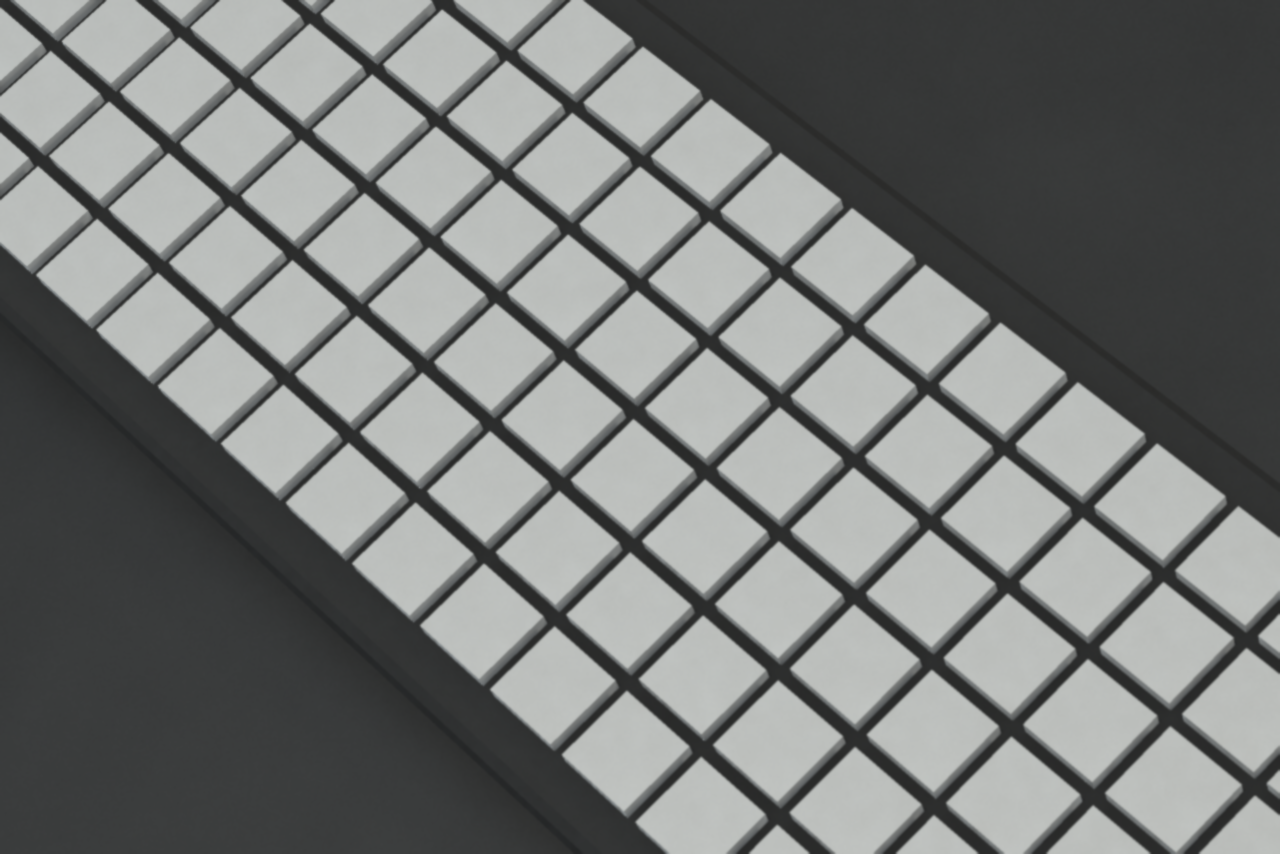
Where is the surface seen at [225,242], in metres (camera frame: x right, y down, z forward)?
(-0.079, -0.035, 0.733)

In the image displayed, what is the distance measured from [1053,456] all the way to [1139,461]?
0.050ft

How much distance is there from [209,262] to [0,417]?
5.4 centimetres

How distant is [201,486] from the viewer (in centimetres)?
71.3

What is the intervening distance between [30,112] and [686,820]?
0.208m

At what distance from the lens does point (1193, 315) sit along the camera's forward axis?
70.1 centimetres

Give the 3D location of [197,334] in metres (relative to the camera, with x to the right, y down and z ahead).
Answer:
(-0.084, -0.018, 0.726)

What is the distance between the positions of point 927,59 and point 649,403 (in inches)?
3.69

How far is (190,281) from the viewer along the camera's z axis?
2.398 feet

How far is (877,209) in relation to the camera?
709 millimetres

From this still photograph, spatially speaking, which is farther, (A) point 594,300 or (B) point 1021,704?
(A) point 594,300

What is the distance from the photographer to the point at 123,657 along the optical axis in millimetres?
716

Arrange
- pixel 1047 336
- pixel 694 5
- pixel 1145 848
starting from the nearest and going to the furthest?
1. pixel 1145 848
2. pixel 1047 336
3. pixel 694 5

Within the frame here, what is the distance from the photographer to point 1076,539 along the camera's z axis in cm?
66.6

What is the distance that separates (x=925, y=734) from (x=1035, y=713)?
0.063 ft

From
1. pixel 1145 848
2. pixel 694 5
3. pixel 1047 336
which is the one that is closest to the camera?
pixel 1145 848

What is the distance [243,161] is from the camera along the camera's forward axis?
2.432ft

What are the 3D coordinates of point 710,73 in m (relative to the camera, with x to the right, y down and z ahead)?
(0.013, -0.067, 0.731)

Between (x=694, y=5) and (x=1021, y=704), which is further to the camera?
(x=694, y=5)

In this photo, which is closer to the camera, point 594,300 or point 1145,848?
point 1145,848

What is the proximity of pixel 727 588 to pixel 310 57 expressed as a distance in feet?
0.480

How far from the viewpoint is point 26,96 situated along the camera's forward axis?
0.760 metres

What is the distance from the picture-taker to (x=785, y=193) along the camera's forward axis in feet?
2.334
